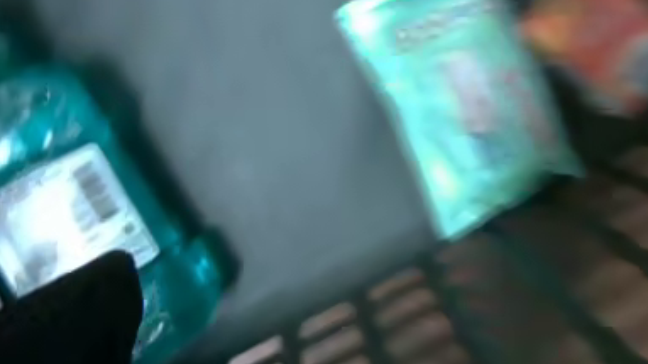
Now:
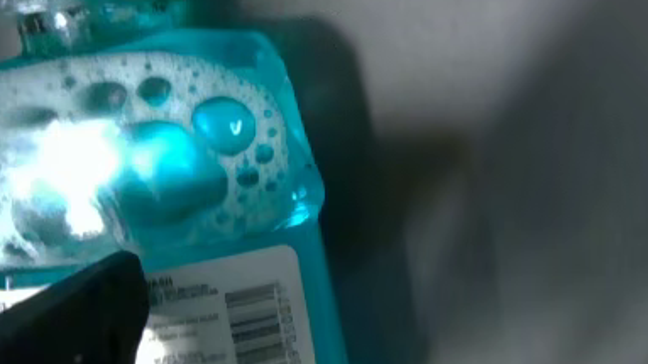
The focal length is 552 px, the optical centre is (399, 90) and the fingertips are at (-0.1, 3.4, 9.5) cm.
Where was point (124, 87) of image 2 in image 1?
[5, 102]
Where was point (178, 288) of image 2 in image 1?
[48, 175]
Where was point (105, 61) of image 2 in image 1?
out of view
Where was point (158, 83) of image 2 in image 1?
[14, 91]
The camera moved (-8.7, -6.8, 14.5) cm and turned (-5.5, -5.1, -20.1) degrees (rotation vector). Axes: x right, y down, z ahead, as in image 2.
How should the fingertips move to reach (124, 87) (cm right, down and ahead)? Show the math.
In image 1: (5, 102)
Lens distortion: small
Without the rotation = (5, 102) rotated by (5.5, 5.1, 20.1) degrees = (97, -72)
Shift in y = -72 - 87 = -159 px
Pixels from centre = -72 - 90 = -162 px
Depth = (focal length × move down - pixels from centre × move ahead) / shift = (552 × (-6.8) - (-162) × 14.5) / (-159) = (-3753.6 - (-2349)) / (-159) = -1404.6 / (-159) = 8.8 cm
Right of the camera = (x - centre x) × depth / focal length = (124 - 399) × 8.8 / 552 = -4.4 cm
Down from the camera = (y - centre y) × depth / focal length = (87 - 90) × 8.8 / 552 = 0.0 cm
Offset = (right, down, depth) - fingertips = (-4.4, 0.0, 8.8) - (-0.1, 3.4, 9.5) = (-4.3, -3.4, -0.7) cm
Between the fingers? no
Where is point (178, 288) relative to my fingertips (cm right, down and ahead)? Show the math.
In image 1: (48, 175)
Lens distortion: small
Without the rotation = (48, 175) rotated by (5.5, 5.1, 20.1) degrees = (114, 9)
Shift in y = 9 - 288 = -279 px
Pixels from centre = 9 - 90 = -81 px
Depth = (focal length × move down - pixels from centre × move ahead) / shift = (552 × (-6.8) - (-81) × 14.5) / (-279) = (-3753.6 - (-1174.5)) / (-279) = -2579.1 / (-279) = 9.2 cm
Right of the camera = (x - centre x) × depth / focal length = (178 - 399) × 9.2 / 552 = -3.7 cm
Down from the camera = (y - centre y) × depth / focal length = (288 - 90) × 9.2 / 552 = 3.3 cm
Offset = (right, down, depth) - fingertips = (-3.7, 3.3, 9.2) - (-0.1, 3.4, 9.5) = (-3.6, -0.1, -0.3) cm
Between the fingers? maybe
